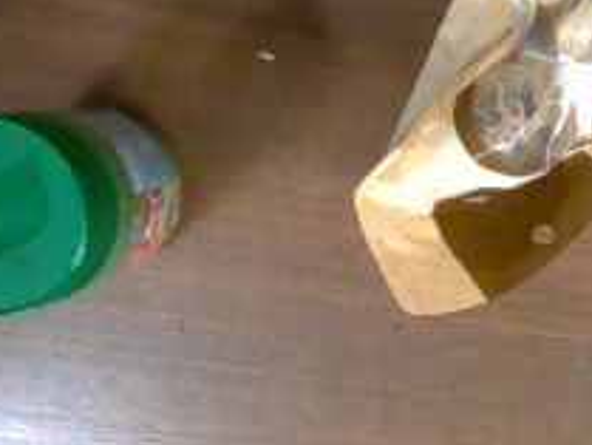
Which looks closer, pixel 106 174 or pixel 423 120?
pixel 423 120

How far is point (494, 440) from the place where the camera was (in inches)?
14.93

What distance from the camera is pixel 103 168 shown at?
1.099ft

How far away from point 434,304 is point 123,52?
17.7 centimetres

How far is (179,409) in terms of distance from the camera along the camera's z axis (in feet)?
1.36

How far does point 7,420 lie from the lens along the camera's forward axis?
43.5 cm

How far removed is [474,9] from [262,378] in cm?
17.9

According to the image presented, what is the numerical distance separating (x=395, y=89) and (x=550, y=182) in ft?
0.26

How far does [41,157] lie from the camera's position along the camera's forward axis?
321 mm

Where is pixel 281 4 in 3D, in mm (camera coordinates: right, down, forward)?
(-5, -87, 376)

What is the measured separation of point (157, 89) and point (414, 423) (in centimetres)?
17.3

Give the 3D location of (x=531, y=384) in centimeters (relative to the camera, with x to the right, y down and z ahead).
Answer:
(9.6, 6.7, 37.1)

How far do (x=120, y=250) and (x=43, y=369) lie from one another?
105mm

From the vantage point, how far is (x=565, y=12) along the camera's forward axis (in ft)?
0.97

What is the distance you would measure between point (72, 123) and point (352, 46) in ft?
0.35

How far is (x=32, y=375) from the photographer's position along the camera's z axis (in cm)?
42.9

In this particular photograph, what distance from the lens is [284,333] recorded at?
396mm

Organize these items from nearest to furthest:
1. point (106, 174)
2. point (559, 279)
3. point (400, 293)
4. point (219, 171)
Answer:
point (400, 293) → point (106, 174) → point (559, 279) → point (219, 171)

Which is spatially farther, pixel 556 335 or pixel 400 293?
pixel 556 335

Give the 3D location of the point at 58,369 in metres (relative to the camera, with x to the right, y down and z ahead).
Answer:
(-0.095, 0.061, 0.425)

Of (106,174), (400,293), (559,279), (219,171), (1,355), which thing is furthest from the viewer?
(1,355)

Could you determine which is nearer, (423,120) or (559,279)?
(423,120)

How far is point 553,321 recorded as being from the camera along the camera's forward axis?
0.36 meters
